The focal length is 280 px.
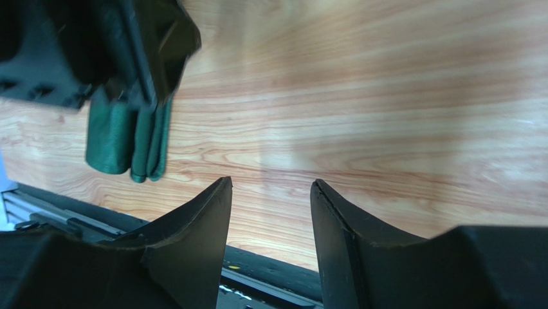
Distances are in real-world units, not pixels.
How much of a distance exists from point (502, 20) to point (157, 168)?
0.839 ft

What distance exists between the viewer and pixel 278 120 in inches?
7.09

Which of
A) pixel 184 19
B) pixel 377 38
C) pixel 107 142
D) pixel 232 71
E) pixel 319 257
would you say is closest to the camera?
pixel 319 257

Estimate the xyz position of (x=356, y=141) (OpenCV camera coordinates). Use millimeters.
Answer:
(48, -6, 154)

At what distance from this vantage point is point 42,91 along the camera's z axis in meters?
0.117

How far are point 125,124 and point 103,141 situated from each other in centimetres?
3.2

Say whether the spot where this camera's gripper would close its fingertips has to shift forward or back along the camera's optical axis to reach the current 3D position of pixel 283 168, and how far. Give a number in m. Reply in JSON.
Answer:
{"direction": "forward", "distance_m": 0.035}

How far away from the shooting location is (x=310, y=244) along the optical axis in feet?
0.603

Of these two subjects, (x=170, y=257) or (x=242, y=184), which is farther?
(x=242, y=184)

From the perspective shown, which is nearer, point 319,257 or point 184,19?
point 319,257

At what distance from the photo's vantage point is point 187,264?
74 millimetres

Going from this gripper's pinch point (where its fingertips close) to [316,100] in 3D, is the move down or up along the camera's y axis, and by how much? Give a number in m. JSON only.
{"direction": "up", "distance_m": 0.048}

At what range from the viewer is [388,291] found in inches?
2.17

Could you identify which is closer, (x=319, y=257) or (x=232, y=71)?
(x=319, y=257)

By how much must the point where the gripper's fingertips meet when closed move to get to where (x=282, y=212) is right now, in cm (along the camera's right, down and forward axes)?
(0.9, 2.4, 4.3)

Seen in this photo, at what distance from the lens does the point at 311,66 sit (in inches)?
6.34

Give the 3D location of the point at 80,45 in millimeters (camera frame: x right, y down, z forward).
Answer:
(-74, -42, 106)

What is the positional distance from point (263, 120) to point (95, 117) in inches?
6.79

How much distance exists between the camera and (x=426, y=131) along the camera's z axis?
13.4cm

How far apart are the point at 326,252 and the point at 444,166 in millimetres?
77

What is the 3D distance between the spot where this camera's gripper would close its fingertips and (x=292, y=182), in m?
0.037

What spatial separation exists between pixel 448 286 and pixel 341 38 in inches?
5.42

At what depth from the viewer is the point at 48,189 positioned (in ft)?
1.488

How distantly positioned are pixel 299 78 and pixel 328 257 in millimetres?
107

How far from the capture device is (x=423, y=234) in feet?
0.471

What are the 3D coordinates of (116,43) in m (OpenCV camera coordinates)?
(-0.060, -0.043, 0.108)

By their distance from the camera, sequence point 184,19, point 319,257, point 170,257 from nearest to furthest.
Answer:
point 170,257 → point 319,257 → point 184,19
